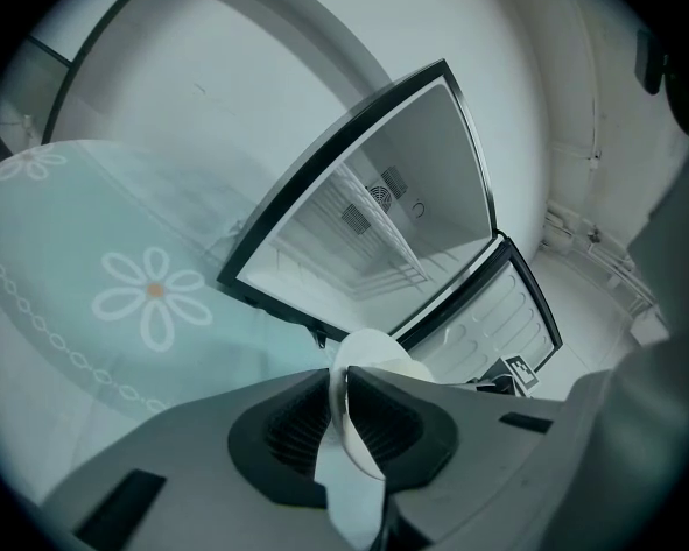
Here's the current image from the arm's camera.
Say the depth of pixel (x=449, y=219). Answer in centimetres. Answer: Approximately 45.6 cm
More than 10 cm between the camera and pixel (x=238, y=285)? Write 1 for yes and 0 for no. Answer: 1
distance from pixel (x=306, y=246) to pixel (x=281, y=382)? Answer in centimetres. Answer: Approximately 40.7 cm
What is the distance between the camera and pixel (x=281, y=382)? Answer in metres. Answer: Approximately 0.082 m
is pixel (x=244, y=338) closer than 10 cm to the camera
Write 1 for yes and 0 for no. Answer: 0
